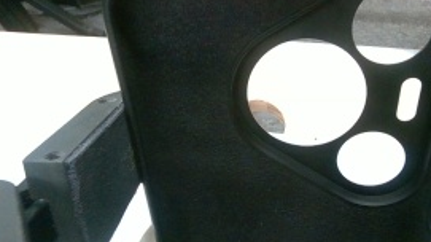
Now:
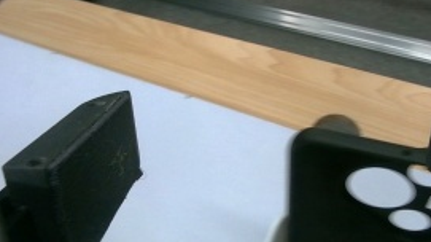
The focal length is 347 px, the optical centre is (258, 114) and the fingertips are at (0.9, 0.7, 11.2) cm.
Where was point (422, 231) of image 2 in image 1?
[394, 179]
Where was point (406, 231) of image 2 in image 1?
[369, 188]
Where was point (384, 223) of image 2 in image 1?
[329, 180]
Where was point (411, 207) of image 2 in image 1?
[368, 126]
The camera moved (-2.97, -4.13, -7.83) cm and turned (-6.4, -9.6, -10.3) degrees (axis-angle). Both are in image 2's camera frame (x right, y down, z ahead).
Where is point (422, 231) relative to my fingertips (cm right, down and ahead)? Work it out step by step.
In image 1: (394, 179)
Lens distortion: small
With the camera's turn undone = (394, 179) rotated by (6.4, 9.6, 10.3) degrees = (451, 173)
Shift in y = 173 - 231 = -58 px
Pixels from centre = 173 - 114 = 59 px
Depth = (focal length · move down - pixels from centre · move ahead) / shift = (347 · (-4.13) - 59 · (-7.83)) / (-58) = (-1433.11 - (-461.97)) / (-58) = -971.14 / (-58) = 16.7 cm
Right of the camera = (x - centre x) · depth / focal length = (422 - 258) · 16.7 / 347 = 7.9 cm
Down from the camera = (y - centre y) · depth / focal length = (231 - 114) · 16.7 / 347 = 5.6 cm
From the fingertips = (right, down, depth) - fingertips = (7.9, 5.6, 16.7) - (0.9, 0.7, 11.2) = (7.0, 4.9, 5.5) cm
Is that point where the fingertips would close? no
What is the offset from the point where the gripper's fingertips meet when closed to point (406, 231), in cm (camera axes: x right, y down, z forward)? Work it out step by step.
In image 1: (369, 188)
Lens distortion: small
With the camera's turn undone = (369, 188) rotated by (6.4, 9.6, 10.3) degrees = (421, 177)
Shift in y = 177 - 231 = -54 px
Pixels from centre = 177 - 114 = 63 px
Depth = (focal length · move down - pixels from centre · move ahead) / shift = (347 · (-4.13) - 63 · (-7.83)) / (-54) = (-1433.11 - (-493.29)) / (-54) = -939.82 / (-54) = 17.4 cm
Right of the camera = (x - centre x) · depth / focal length = (406 - 258) · 17.4 / 347 = 7.4 cm
Down from the camera = (y - centre y) · depth / focal length = (231 - 114) · 17.4 / 347 = 5.9 cm
From the fingertips = (right, down, depth) - fingertips = (7.4, 5.9, 17.4) - (0.9, 0.7, 11.2) = (6.5, 5.2, 6.2) cm
Is that point where the fingertips would close? no
